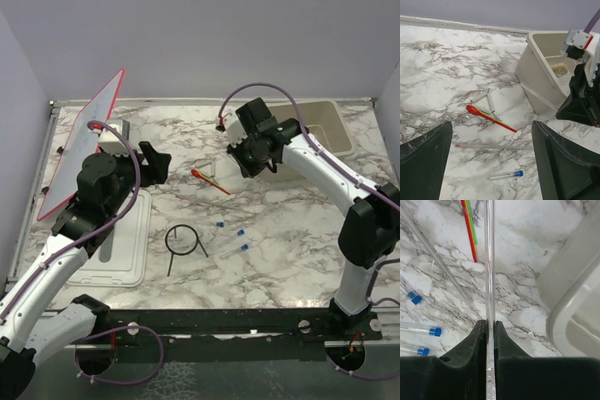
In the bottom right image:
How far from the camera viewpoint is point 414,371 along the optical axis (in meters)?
0.032

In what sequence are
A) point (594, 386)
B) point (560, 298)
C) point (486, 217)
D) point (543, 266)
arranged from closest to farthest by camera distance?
point (594, 386)
point (560, 298)
point (486, 217)
point (543, 266)

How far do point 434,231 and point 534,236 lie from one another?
13.7 centimetres

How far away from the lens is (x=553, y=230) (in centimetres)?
25.5

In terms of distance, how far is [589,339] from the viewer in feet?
1.057

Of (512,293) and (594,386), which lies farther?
(512,293)

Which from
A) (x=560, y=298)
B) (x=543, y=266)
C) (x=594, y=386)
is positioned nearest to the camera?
(x=594, y=386)

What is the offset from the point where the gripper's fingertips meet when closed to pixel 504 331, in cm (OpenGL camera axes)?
(0.9, 0.0, 3.5)

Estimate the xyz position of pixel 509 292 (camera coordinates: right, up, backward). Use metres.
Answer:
(0.015, 0.011, -0.281)

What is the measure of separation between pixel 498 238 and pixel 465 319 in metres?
0.134

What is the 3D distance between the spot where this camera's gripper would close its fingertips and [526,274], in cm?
14.5

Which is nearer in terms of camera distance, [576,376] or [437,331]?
[576,376]

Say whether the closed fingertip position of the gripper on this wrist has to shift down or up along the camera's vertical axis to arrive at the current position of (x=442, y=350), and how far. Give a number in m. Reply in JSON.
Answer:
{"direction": "down", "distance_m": 0.068}

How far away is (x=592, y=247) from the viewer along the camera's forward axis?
0.160 m

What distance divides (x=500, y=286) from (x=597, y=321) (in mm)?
178

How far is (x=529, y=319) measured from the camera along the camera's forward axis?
301mm

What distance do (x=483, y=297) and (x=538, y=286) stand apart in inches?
3.41

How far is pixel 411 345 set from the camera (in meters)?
0.299

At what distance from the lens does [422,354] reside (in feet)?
0.983

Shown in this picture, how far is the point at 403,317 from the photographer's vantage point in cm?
28.1

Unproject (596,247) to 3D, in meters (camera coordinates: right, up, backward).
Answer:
(0.081, 0.044, -0.151)

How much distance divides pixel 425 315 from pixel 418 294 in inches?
1.39

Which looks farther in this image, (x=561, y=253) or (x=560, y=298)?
(x=561, y=253)

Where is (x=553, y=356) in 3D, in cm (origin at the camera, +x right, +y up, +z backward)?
(9.9, -10.3, -33.2)

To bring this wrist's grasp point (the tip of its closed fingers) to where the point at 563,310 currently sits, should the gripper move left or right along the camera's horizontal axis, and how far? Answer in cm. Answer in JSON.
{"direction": "right", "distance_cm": 5.4}

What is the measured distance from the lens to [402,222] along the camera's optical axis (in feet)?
0.774

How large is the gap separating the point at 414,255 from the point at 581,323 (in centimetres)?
28.5
